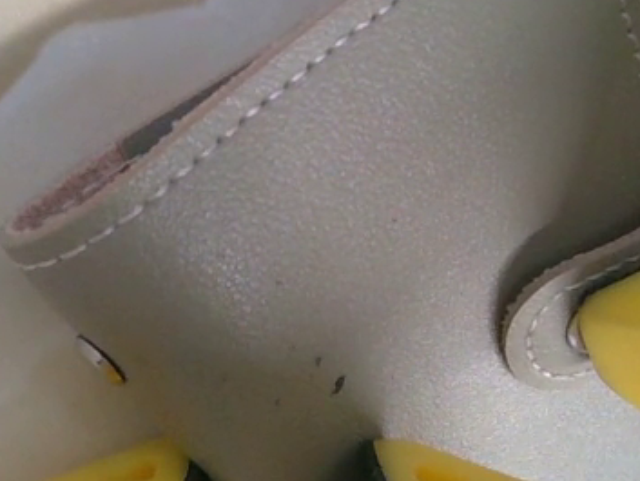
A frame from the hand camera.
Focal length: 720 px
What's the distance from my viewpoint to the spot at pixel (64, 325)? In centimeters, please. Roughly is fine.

8 centimeters.

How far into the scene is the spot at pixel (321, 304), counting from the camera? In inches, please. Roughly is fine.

3 inches.

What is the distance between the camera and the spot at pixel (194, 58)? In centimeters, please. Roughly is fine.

8 centimeters.

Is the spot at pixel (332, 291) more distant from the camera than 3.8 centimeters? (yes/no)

Yes.

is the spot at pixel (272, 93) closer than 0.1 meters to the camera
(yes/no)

Yes.

